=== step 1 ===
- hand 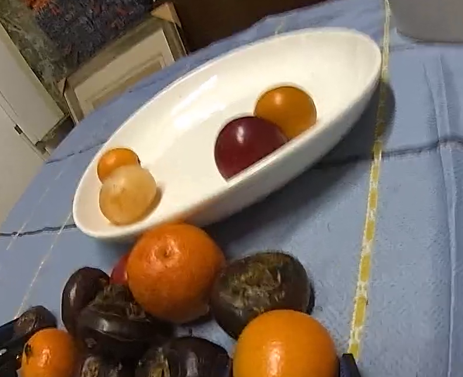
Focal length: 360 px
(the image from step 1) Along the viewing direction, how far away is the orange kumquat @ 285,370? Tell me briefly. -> It's roughly 95 millimeters from the lens.
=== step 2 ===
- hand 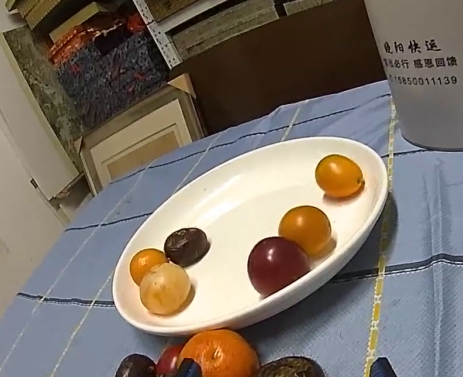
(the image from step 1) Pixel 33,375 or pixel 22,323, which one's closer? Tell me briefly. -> Pixel 33,375 is nearer the lens.
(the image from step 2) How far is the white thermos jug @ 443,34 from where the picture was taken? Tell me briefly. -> Looks like 254 millimeters.
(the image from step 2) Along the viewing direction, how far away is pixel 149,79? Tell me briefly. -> That's 1417 millimeters.
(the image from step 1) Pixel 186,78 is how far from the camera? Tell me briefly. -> Around 378 millimeters.
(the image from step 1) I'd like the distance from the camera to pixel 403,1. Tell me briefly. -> Depth: 271 millimeters.
